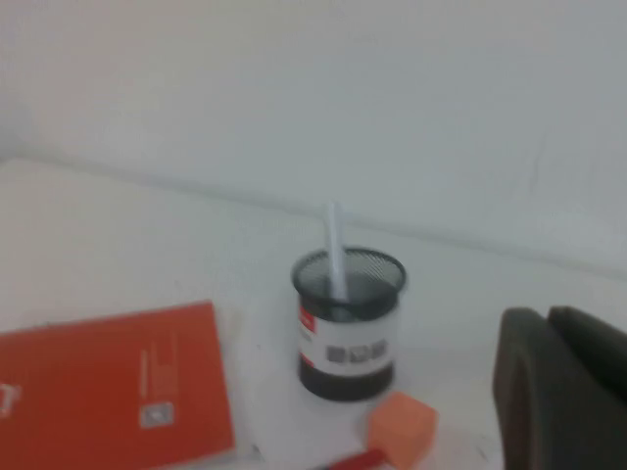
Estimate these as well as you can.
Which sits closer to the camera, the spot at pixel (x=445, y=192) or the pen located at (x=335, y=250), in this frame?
The pen located at (x=335, y=250)
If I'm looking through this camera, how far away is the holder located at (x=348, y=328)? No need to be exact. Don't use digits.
Forty-four centimetres
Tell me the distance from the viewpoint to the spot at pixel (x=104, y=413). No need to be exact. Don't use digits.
Forty-five centimetres
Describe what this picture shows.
A black cup with a pale stick standing in it sits on a white surface, with a flat red item to its left, an orange object in front of it, and a dark gripper at the right edge.
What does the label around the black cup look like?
It is a mostly white band with a red patch and some dark markings.
